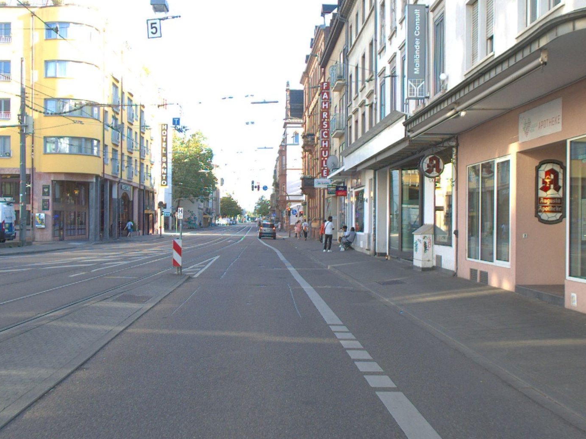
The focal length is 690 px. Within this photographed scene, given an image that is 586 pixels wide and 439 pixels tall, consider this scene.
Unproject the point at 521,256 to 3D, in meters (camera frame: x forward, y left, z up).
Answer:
(13.94, -4.58, -0.72)

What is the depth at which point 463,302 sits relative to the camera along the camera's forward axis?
42.2ft

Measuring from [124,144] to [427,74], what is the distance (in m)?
47.8

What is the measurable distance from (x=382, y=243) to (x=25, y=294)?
1834 cm

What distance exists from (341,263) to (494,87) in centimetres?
1573

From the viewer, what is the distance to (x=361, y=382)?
6.72m

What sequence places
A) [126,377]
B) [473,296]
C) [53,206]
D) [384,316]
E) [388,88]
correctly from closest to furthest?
[126,377]
[384,316]
[473,296]
[388,88]
[53,206]

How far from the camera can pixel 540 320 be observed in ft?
34.2

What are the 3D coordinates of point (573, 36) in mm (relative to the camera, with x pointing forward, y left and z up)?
(8697, -3491, 2180)

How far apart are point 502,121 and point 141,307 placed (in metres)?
8.43

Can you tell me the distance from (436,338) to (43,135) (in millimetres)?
47492

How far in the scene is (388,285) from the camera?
16795mm

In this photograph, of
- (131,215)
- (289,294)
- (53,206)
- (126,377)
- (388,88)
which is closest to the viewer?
(126,377)

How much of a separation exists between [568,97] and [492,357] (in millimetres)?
5499

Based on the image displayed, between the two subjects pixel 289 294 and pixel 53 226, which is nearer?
pixel 289 294

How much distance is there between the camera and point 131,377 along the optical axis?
6.82m

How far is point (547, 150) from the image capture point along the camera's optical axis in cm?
1399

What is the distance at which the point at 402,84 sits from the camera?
25.3 m

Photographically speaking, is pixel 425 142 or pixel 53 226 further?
pixel 53 226

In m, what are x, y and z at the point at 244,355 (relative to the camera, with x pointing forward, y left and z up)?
(7.98, 0.56, -1.50)

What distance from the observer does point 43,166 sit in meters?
51.3

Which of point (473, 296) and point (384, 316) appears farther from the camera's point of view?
point (473, 296)

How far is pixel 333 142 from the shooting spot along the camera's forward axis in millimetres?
48721
